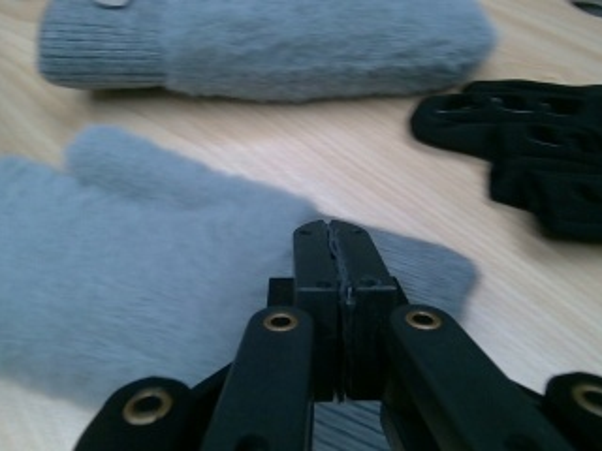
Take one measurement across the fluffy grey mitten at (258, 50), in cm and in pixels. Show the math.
Real size ≈ 21.8 cm
Edges: (38, 50), (490, 50)
Apparent size = 490 − 38 = 452 px
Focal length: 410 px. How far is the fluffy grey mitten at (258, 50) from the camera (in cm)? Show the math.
Distance from the camera = focal length × real size / apparent size = 410 × 21.8 / 452 = 19.8 cm
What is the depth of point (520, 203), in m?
0.17
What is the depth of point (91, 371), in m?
0.13
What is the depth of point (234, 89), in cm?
20.5
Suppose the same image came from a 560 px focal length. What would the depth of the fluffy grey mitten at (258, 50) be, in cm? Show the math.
Distance from the camera = focal length × real size / apparent size = 560 × 21.8 / 452 = 27.0 cm
